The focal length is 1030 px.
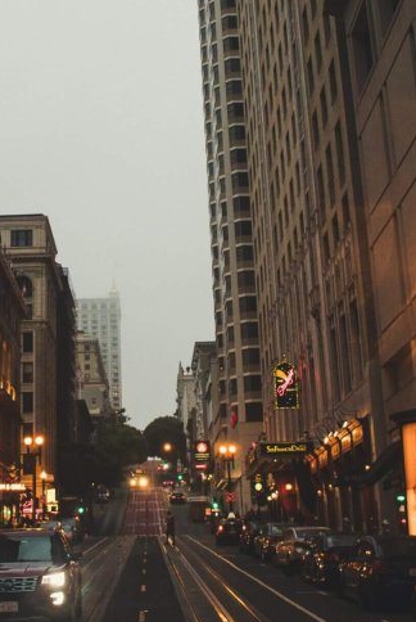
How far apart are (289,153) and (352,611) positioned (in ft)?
164

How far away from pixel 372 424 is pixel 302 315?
75.4ft

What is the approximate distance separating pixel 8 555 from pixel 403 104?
23.9 meters

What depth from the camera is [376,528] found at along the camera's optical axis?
45.2 meters

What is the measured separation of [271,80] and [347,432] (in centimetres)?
3617

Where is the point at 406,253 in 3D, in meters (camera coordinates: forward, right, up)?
(38.00, 7.15, 2.10)

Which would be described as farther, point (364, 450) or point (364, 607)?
point (364, 450)

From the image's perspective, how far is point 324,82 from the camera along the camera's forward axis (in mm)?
54339

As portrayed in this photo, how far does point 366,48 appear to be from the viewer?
150 ft

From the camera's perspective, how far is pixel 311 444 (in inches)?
2370

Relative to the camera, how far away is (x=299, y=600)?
26161 mm

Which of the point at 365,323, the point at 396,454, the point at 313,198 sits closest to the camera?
the point at 396,454

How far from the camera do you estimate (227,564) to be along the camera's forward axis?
42247 millimetres

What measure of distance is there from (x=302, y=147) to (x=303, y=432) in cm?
1790

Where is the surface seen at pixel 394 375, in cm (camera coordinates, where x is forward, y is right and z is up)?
(4317, 760, -261)

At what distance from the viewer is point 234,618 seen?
21.7 meters

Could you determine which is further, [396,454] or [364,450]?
[364,450]

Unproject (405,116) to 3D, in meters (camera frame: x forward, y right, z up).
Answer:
(37.12, 7.01, 6.95)

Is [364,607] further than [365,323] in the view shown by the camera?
No

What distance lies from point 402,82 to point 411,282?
7.12 metres

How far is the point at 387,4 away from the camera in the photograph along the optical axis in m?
40.7

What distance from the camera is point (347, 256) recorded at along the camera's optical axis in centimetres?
4935

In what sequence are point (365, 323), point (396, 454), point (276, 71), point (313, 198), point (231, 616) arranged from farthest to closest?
point (276, 71), point (313, 198), point (365, 323), point (396, 454), point (231, 616)
